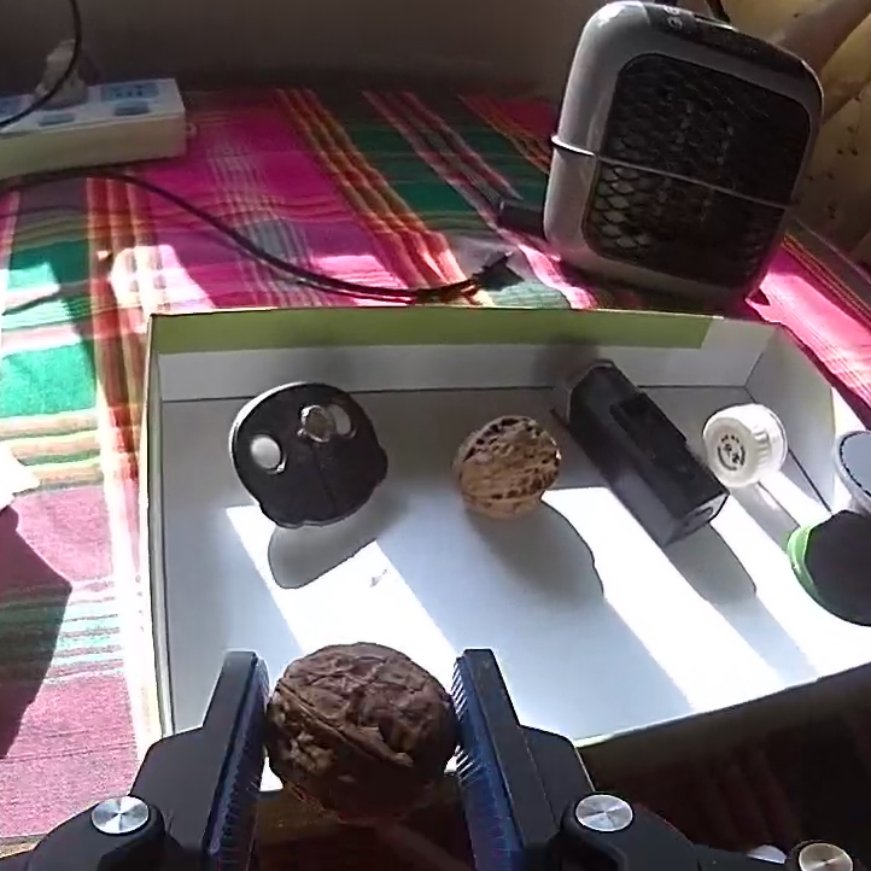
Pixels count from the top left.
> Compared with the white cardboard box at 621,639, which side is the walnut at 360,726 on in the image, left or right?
left
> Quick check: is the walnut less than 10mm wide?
No
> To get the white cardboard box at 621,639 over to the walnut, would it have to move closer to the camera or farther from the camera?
closer
